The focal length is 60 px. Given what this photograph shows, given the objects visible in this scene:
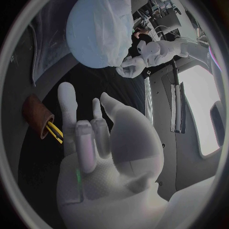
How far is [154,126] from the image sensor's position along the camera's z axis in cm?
143.4

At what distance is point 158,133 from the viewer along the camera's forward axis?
1290 mm
